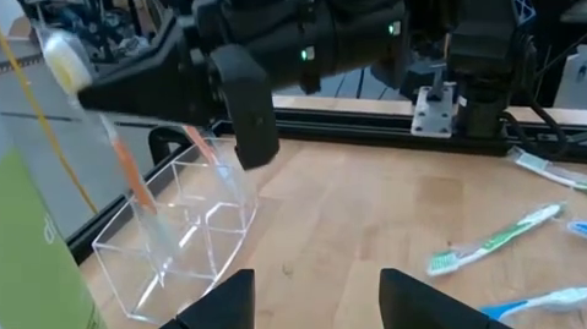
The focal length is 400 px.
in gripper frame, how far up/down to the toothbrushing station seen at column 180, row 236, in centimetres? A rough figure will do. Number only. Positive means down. 11
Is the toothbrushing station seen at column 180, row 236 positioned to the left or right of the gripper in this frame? left
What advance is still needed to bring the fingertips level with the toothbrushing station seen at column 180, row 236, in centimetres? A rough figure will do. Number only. 28
